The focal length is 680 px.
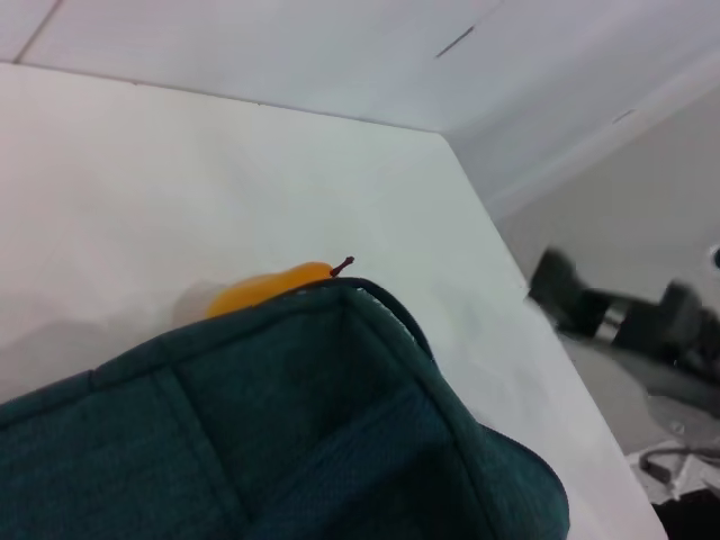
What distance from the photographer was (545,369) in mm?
803

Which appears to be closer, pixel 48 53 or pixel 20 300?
pixel 20 300

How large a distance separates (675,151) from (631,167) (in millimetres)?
84

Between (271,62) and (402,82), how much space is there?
18.8 cm

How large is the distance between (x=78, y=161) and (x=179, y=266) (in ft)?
0.28

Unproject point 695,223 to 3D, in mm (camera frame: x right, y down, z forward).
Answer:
(684, -100, 1380)

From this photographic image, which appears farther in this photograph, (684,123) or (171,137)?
(684,123)

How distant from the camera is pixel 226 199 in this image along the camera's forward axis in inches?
19.76

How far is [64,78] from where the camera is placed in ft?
1.43

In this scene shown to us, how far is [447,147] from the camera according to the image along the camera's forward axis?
891 millimetres

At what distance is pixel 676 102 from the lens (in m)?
1.29

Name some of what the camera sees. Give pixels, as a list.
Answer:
- pear [264,290]

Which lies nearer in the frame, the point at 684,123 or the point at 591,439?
the point at 591,439

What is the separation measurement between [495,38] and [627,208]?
866mm

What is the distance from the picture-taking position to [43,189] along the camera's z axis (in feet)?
1.26

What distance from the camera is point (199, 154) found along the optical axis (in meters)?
0.50

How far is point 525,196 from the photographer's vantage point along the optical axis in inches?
57.32

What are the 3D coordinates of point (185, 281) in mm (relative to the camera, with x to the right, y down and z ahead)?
(-106, 5, 433)
